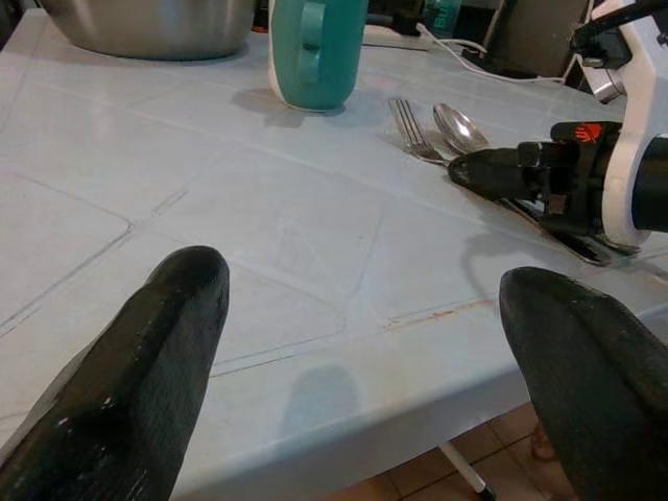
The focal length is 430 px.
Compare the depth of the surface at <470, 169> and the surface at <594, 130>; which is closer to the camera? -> the surface at <594, 130>
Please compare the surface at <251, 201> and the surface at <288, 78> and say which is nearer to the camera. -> the surface at <251, 201>
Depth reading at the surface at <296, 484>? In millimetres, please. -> 134 mm
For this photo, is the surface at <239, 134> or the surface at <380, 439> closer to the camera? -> the surface at <380, 439>
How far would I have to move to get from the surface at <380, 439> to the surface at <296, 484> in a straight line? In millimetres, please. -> 31 mm
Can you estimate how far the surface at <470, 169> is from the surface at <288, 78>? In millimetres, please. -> 170 mm
